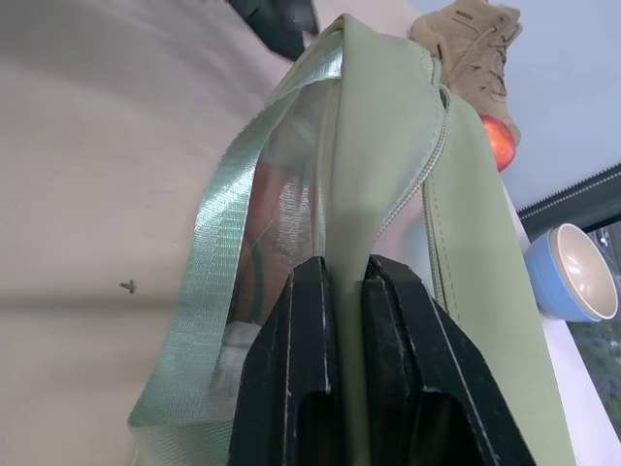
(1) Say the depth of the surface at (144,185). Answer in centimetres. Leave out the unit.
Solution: 23.3
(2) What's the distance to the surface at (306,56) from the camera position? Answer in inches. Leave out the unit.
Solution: 6.2
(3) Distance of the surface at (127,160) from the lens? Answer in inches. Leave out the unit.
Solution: 9.2
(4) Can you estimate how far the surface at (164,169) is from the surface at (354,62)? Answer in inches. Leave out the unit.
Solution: 6.4
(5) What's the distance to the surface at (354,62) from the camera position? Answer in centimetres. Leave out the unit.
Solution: 12.7
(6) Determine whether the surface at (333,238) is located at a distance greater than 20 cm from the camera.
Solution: No
